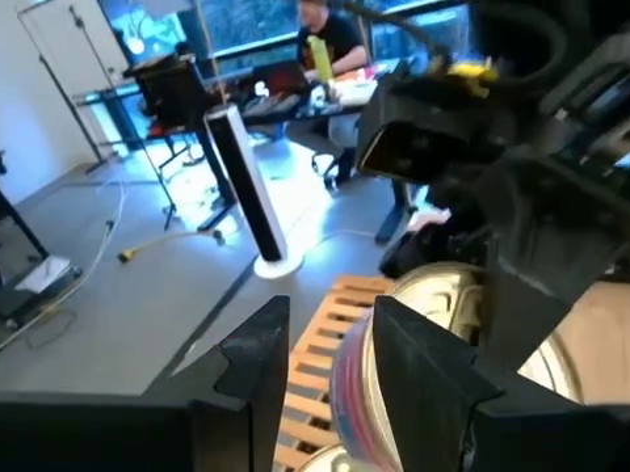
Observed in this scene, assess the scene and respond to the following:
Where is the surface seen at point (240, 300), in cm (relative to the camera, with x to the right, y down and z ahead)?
(-38.8, 33.7, 218.4)

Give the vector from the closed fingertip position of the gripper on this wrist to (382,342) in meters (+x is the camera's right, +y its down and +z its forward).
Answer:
(0.010, 0.004, -0.014)

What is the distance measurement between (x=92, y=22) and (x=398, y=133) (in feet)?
12.258

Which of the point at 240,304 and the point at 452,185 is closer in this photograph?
the point at 452,185

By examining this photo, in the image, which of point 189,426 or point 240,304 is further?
point 240,304

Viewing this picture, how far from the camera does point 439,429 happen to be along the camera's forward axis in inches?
2.74

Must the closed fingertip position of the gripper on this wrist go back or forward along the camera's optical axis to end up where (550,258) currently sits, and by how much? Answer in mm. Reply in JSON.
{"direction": "forward", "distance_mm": 42}

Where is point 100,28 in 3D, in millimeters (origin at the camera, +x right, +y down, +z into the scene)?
(-1637, -1584, 3141)

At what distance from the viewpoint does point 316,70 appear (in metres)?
2.157

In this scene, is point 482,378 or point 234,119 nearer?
point 482,378

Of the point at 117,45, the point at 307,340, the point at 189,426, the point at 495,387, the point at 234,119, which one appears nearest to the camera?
the point at 189,426

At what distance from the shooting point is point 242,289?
225.3cm

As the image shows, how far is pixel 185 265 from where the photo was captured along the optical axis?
2.590m

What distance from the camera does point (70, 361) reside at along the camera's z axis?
213.1cm

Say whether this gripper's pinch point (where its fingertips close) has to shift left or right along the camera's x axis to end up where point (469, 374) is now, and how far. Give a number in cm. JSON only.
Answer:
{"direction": "right", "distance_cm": 1.9}

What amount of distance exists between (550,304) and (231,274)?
2.320 metres

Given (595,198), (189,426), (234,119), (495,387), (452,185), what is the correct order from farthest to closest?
1. (234,119)
2. (452,185)
3. (595,198)
4. (495,387)
5. (189,426)

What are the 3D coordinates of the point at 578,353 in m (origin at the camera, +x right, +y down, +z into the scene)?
(0.351, 0.157, 0.580)

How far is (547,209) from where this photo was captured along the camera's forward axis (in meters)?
0.160

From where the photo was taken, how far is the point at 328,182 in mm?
2972

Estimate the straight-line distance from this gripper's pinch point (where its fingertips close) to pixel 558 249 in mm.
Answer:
93

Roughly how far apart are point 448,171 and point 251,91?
2.465 metres

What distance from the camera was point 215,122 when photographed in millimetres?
1852

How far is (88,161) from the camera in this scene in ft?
15.001

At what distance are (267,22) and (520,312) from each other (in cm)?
365.9

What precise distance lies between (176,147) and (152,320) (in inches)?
86.28

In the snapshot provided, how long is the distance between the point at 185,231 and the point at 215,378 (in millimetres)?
2997
